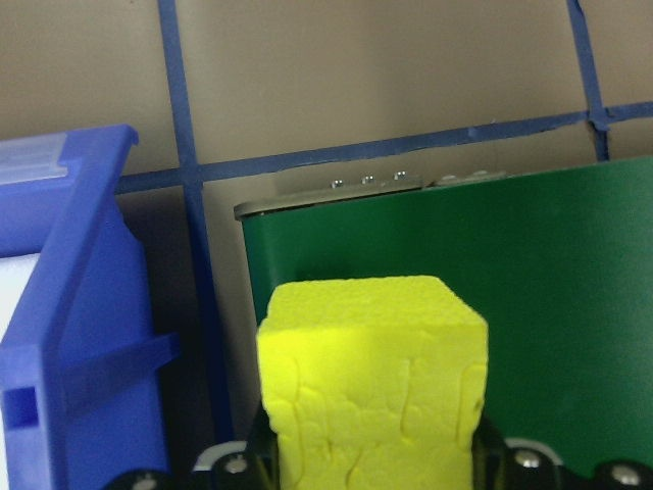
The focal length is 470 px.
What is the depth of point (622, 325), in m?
0.208
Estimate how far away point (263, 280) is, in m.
0.205
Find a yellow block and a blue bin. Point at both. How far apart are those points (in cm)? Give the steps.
Yellow block: pixel (372, 364), depth ≈ 12.7 cm
Blue bin: pixel (83, 354), depth ≈ 17.2 cm
Difference across the image ≈ 10.2 cm
Depth difference = 17.2 - 12.7 = 4.5 cm
Distance = sqrt(difference across the image^2 + depth difference^2) = sqrt(10.2^2 + 4.5^2) = 11.1 cm
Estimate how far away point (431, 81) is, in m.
0.281
